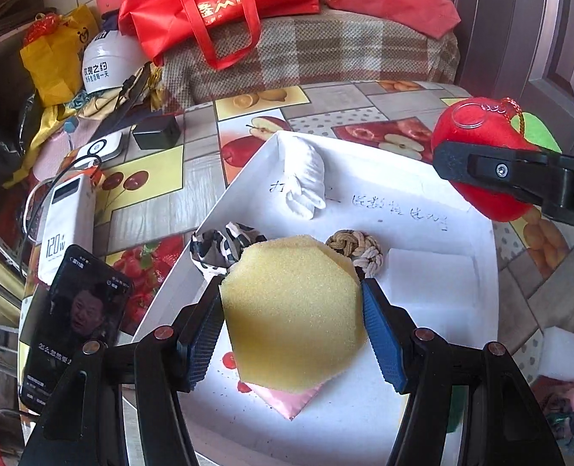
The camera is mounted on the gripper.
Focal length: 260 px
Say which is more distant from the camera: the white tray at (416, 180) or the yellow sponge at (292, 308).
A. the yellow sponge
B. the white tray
B
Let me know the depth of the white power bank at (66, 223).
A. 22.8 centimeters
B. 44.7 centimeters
A
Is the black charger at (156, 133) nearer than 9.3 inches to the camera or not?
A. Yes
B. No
B
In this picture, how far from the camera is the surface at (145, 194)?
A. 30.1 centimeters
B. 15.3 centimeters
A
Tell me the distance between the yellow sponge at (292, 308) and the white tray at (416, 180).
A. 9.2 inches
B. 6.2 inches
A
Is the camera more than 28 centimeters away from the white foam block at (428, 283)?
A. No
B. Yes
A
